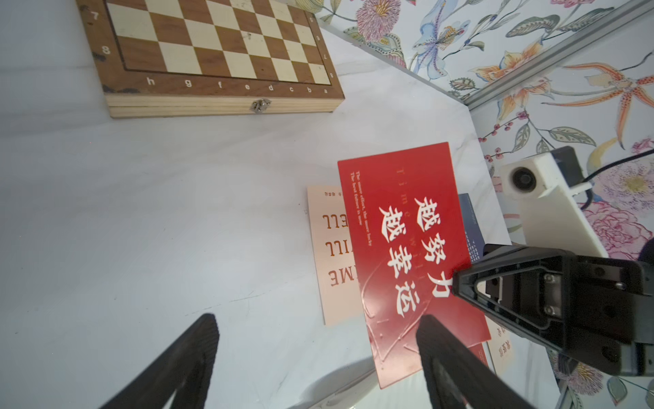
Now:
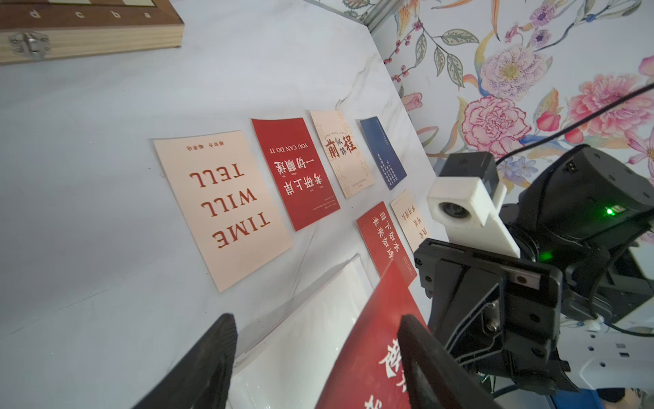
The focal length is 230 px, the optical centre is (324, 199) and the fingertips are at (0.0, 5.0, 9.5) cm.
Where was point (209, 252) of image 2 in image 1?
[324, 287]
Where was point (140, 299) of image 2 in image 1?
[275, 311]
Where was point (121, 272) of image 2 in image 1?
[268, 284]
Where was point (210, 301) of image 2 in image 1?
[317, 331]
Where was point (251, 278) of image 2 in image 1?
[349, 322]
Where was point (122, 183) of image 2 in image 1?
[282, 212]
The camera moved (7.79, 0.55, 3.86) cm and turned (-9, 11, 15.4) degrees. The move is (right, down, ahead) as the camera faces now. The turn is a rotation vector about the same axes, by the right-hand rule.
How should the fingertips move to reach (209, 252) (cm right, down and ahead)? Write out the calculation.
In image 1: (324, 287)
Lens distortion: small
Corrected for the turn = (324, 287) rotated by (9, -11, -15.4) degrees = (299, 251)
Disparity in x = 299 − 209 = 90 px
Pixels from centre = 299 − 324 = -25 px
Depth = (focal length × move right − pixels from centre × move ahead) ÷ disparity = (230 × 7.79 − (-25) × 3.86) ÷ 90 = (1791.7 − (-96.5)) ÷ 90 = 1888.2 ÷ 90 = 21.0 cm
Right of the camera ≈ -10.4 cm
Down from the camera ≈ 4.6 cm
From the fingertips = (right, down, depth) − fingertips = (-10.4, 4.6, 21.0) − (0.0, 5.0, 9.5) = (-10.4, -0.4, 11.5) cm
Between the fingers? no
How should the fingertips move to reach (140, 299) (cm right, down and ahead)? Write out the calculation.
In image 1: (275, 311)
Lens distortion: small
Corrected for the turn = (275, 311) rotated by (9, -11, -15.4) degrees = (259, 288)
Disparity in x = 259 − 140 = 119 px
Pixels from centre = 259 − 324 = -65 px
Depth = (focal length × move right − pixels from centre × move ahead) ÷ disparity = (230 × 7.79 − (-65) × 3.86) ÷ 119 = (1791.7 − (-250.9)) ÷ 119 = 2042.6 ÷ 119 = 17.2 cm
Right of the camera ≈ -13.8 cm
Down from the camera ≈ 7.0 cm
From the fingertips = (right, down, depth) − fingertips = (-13.8, 7.0, 17.2) − (0.0, 5.0, 9.5) = (-13.8, 2.0, 7.7) cm
Between the fingers? no
